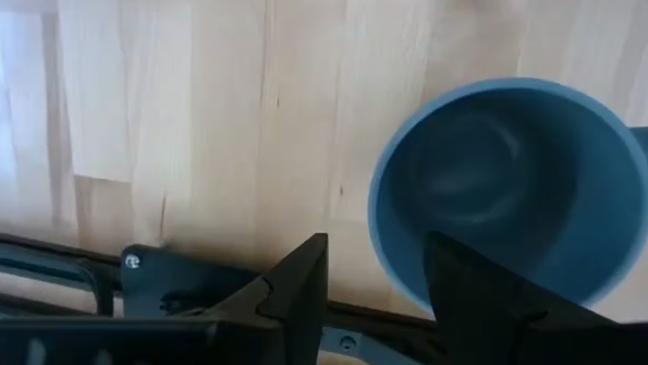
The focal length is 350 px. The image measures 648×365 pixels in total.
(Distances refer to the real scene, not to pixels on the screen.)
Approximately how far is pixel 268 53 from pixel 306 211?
97 mm

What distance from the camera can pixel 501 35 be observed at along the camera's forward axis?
180 mm

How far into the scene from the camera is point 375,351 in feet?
0.68

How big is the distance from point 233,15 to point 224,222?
0.13 metres

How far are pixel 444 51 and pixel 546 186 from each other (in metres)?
0.09

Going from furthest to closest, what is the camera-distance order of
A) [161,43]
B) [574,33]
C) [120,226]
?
[120,226] → [161,43] → [574,33]

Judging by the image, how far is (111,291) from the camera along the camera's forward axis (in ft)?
0.80

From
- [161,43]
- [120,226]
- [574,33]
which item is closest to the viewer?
[574,33]

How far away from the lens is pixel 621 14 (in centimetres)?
16.7

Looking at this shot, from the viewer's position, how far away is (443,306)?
0.08m

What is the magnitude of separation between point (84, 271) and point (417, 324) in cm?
22.6

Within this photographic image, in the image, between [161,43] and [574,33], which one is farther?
[161,43]

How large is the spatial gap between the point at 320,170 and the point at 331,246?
4.9 cm

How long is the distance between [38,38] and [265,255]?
206mm

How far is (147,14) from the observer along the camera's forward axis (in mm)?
219

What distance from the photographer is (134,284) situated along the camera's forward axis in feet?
0.75

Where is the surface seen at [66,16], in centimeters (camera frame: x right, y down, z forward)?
(-16.4, -10.6, 23.0)

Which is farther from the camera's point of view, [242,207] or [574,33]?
[242,207]

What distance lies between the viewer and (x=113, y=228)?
0.835 feet

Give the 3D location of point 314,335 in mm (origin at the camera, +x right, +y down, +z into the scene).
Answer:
(-2, 39, 90)

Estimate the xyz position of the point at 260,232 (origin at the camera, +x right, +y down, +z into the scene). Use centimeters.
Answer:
(-4.1, 3.3, 23.1)

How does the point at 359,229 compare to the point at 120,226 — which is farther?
the point at 120,226

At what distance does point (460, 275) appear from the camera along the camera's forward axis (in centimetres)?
7.5
